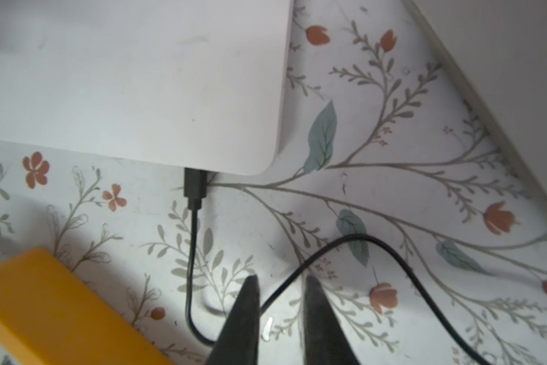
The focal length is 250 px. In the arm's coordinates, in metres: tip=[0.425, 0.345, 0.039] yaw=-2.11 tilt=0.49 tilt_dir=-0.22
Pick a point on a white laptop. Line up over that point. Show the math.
White laptop: pixel (97, 43)
Where the gripper would land: (289, 271)
Error right in the picture ~ -0.077 m
Error up in the picture ~ 0.090 m
Picture right, in the arm's axes = (cos(yaw), sin(yaw)) = (cos(-2.11), sin(-2.11)) = (-0.513, -0.858)
Picture up, in the arm's axes = (-sin(yaw), cos(yaw)) = (0.858, -0.513)
Move = error right * picture right + error up * picture up = -0.077 * (-0.513, -0.858) + 0.090 * (0.858, -0.513) = (0.117, 0.020) m
Goal = tip + move = (0.425, 0.345) + (0.117, 0.020) = (0.542, 0.365) m
Distance to move = sqrt(0.117**2 + 0.020**2) = 0.119 m
Lined up before the move (within 0.02 m)? 0.119 >= 0.02, so no
